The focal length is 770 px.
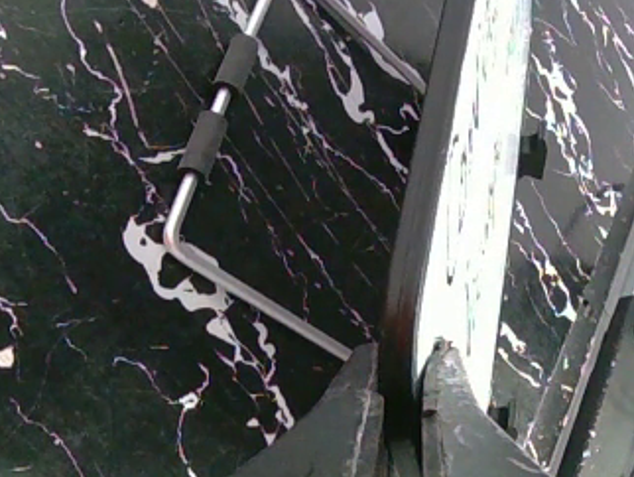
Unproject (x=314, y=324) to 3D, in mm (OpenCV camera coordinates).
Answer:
(-1, 32, 290)

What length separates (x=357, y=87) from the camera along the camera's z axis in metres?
0.35

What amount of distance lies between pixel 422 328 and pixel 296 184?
0.19m

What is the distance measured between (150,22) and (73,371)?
125mm

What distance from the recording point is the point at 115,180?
251mm

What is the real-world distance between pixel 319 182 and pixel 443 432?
221mm

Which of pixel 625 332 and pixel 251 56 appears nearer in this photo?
pixel 251 56

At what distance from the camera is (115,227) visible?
0.25m

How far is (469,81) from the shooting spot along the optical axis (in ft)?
0.47

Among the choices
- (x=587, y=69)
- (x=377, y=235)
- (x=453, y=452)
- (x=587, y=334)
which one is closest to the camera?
(x=453, y=452)

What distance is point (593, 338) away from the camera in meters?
0.44

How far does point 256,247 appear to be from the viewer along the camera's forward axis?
0.28 metres

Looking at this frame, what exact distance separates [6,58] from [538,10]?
0.37 meters

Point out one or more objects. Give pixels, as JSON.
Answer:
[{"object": "wire stand", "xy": [231, 66]}]

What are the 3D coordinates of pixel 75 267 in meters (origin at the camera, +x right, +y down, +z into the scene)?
(-0.070, 0.009, 0.234)

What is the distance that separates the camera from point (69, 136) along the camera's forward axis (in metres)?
0.24

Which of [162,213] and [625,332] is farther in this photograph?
[625,332]

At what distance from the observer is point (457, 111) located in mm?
133
